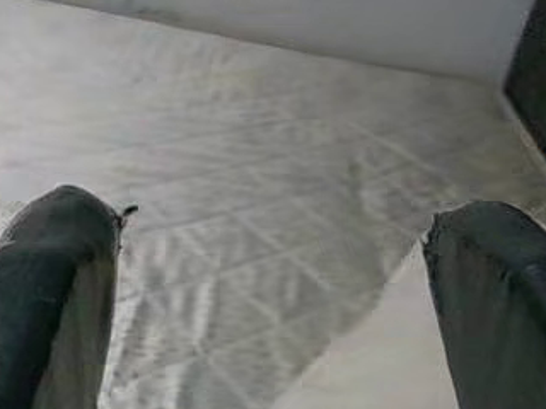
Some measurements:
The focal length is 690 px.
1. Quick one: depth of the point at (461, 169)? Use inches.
Roughly 42.7 inches from the viewpoint.
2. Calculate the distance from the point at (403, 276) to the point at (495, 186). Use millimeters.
It's about 444 millimeters.
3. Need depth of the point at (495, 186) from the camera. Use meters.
Maybe 1.055 meters.
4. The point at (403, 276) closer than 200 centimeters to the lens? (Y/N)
Y
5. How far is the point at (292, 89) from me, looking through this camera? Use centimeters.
Estimated at 123.8 centimeters.
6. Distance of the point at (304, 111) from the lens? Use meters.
It's roughly 1.168 meters from the lens.
